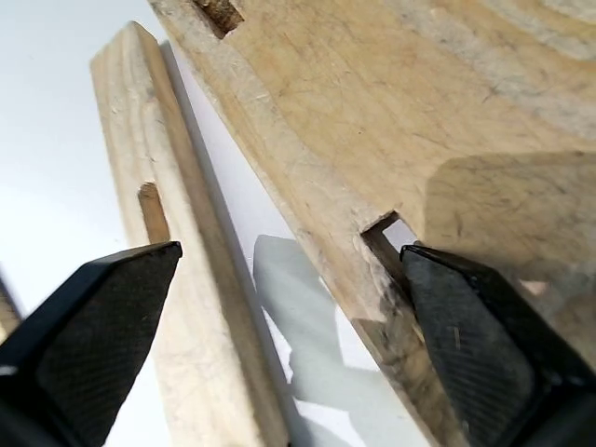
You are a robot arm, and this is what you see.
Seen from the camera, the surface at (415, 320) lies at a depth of 9.1 cm.
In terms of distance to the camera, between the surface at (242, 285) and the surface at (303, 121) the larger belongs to the surface at (242, 285).
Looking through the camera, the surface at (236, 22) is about 14.0 cm away.
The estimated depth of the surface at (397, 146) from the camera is 9.7 cm.
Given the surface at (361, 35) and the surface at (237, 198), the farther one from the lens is the surface at (237, 198).
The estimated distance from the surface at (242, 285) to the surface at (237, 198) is 4.3 cm.
